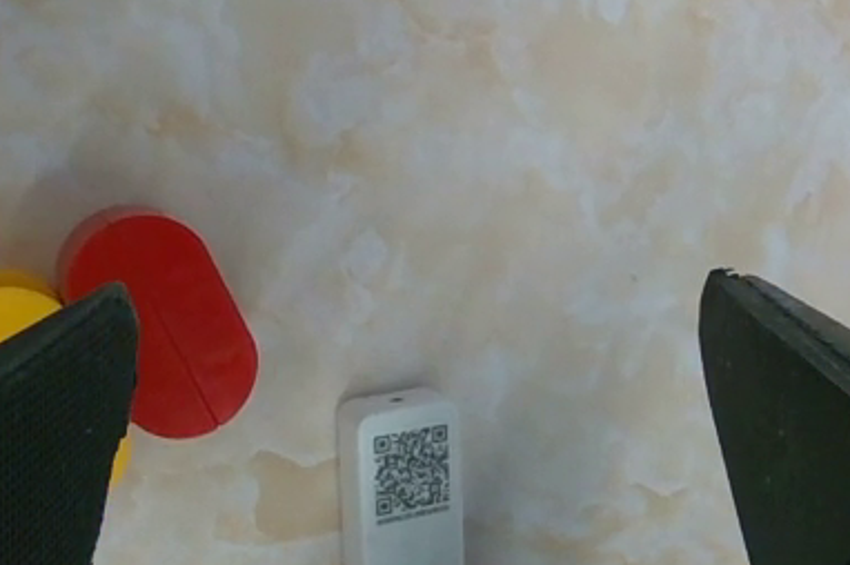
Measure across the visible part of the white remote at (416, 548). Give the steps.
True span: about 3.8 cm
Edges: (345, 552), (463, 547)
Apparent span = sqrt((463 - 345)^2 + (552 - 547)^2) = 118 px
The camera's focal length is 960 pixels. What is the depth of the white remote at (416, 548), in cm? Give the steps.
Distance = focal length * true span / apparent span = 960 * 3.8 / 118 = 30.9 cm
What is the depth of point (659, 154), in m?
0.362
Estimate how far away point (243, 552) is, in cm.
30.0
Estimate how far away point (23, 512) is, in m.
0.103
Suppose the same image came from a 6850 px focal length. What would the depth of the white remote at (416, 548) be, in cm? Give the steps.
Distance = focal length * true span / apparent span = 6850 * 3.8 / 118 = 220.6 cm
